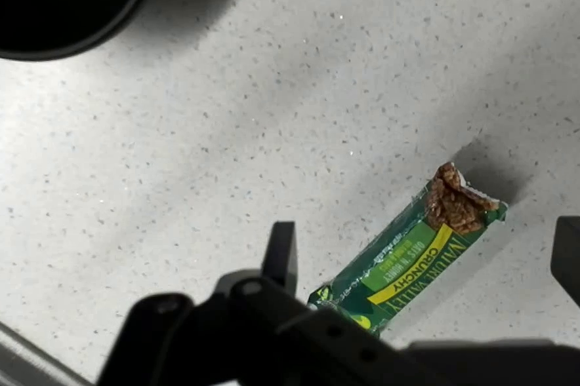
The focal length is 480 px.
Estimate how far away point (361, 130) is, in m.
0.27
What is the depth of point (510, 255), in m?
0.30
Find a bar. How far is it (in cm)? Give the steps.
Location: (406, 261)
Endpoints: (384, 229), (434, 280)
Size in the image = √((434 - 384)² + (280 - 229)²) = 71 px
Physical size ≈ 4.0 cm
Distance from the camera = focal length × physical size / size in the image = 480 × 4.0 / 71 = 27.0 cm
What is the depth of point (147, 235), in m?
0.29
